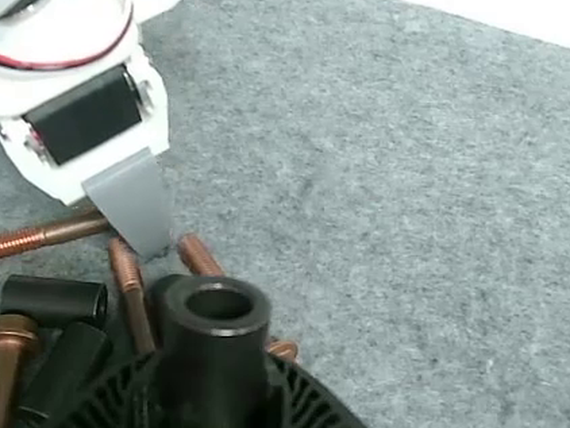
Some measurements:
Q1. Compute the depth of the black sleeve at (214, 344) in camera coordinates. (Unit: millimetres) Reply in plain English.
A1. From where the picture was taken, the black sleeve at (214, 344) is about 104 millimetres away.

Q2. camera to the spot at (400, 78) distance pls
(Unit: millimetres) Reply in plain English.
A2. From the viewpoint of this photo, the spot at (400, 78) is 342 millimetres away.

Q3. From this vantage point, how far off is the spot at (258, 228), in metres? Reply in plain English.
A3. From where the picture was taken, the spot at (258, 228) is about 0.256 metres away.

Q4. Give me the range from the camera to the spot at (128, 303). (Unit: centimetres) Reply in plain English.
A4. From the viewpoint of this photo, the spot at (128, 303) is 21.0 centimetres away.

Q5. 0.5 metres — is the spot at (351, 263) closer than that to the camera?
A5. yes

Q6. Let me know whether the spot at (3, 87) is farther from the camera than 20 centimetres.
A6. no

